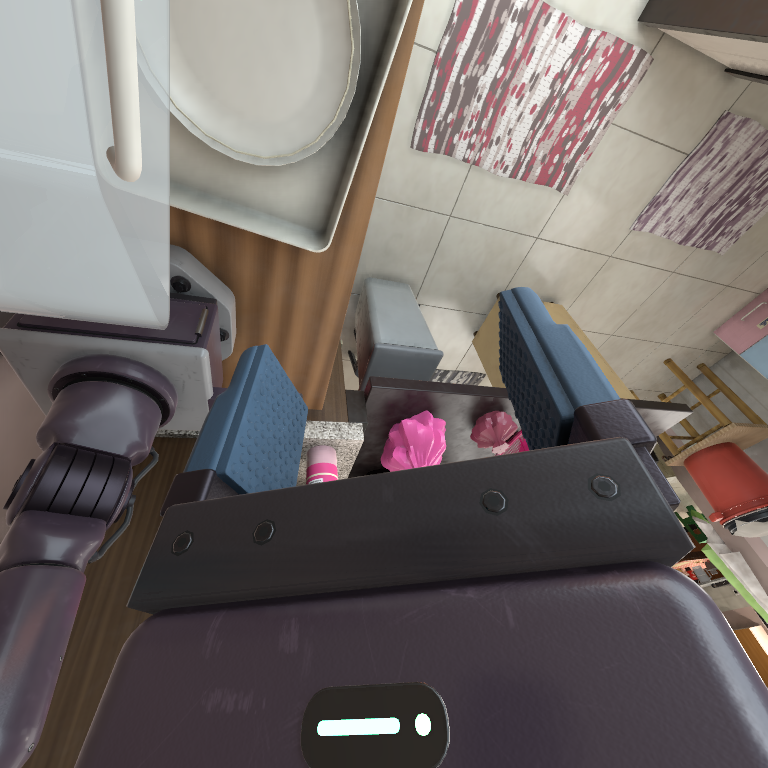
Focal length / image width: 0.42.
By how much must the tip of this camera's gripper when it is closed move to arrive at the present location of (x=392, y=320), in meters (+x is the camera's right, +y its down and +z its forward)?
(0.030, -0.227, 1.159)

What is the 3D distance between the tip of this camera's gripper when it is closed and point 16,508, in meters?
0.390

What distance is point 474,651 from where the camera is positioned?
4.6 cm

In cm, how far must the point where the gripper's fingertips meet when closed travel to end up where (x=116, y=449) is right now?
40.0

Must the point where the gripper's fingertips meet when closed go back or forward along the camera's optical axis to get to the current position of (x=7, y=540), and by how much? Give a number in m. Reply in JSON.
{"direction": "forward", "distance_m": 0.155}

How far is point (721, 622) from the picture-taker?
0.144ft

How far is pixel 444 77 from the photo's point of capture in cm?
101.2

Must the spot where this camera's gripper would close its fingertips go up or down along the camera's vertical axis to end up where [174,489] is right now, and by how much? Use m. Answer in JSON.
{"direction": "down", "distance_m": 0.036}

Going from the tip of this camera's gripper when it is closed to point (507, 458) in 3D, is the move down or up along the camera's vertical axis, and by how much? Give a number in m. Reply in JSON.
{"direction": "down", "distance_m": 0.024}

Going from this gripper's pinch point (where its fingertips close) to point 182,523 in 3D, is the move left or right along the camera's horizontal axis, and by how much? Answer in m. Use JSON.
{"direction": "left", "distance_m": 0.044}

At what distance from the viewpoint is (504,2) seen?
914 mm

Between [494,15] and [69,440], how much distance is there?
4.418ft

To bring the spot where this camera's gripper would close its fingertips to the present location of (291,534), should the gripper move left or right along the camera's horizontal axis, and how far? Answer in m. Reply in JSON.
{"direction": "left", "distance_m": 0.019}

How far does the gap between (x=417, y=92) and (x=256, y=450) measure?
1.295 m

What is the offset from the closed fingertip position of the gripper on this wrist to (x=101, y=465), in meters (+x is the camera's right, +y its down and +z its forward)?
(-0.290, 0.093, 0.222)

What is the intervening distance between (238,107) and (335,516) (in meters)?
0.457

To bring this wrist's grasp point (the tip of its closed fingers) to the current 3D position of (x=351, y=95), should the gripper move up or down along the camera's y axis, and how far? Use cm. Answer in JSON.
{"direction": "up", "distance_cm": 29.0}

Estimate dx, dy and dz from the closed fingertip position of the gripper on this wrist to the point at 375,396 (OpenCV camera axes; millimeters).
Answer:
(-25, 43, 781)

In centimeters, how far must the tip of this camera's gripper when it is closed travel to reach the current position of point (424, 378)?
118.6

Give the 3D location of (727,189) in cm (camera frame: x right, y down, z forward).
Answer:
(139.7, -79.1, 140.8)
